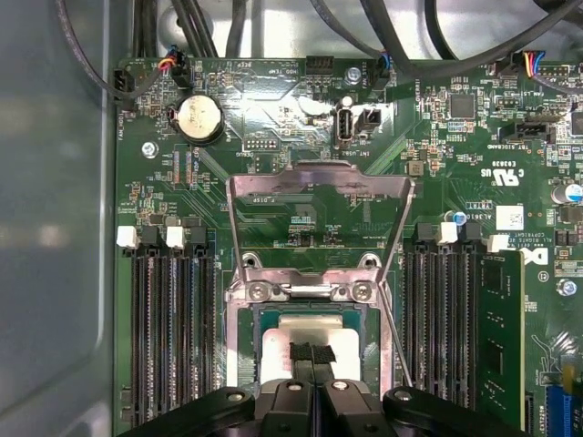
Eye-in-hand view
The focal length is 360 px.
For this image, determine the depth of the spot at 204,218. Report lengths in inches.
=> 6.7in
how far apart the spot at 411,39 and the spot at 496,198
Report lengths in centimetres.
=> 9.2cm
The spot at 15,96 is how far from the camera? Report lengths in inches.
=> 4.3in
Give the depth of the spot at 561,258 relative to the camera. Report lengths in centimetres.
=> 17.0cm
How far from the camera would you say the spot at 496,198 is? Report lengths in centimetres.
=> 17.0cm
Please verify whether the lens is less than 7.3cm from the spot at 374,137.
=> no
